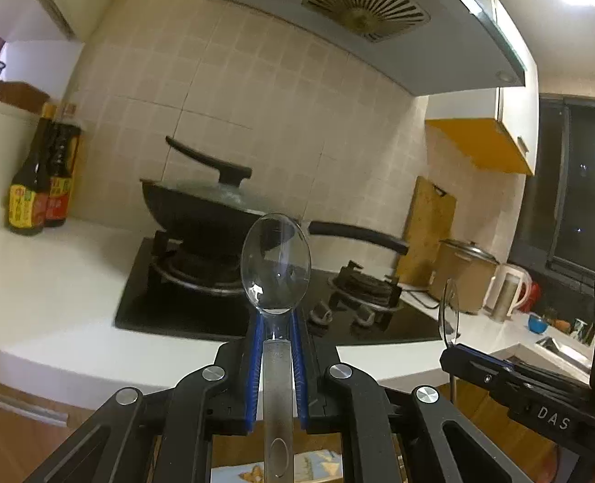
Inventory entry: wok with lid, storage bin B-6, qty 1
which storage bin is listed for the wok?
The wok is listed in storage bin B-6.
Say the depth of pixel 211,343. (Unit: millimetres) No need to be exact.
about 312 mm
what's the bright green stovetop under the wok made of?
It's black, not green; looks like a glossy panel.
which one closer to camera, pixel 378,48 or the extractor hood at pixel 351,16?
the extractor hood at pixel 351,16
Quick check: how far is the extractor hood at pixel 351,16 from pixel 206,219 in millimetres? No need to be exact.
about 694 mm
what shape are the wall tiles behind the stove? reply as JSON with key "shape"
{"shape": "square"}
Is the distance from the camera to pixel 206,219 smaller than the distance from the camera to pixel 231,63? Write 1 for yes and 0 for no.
1
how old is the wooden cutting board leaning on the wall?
Can't tell the cutting board's age from a photo.
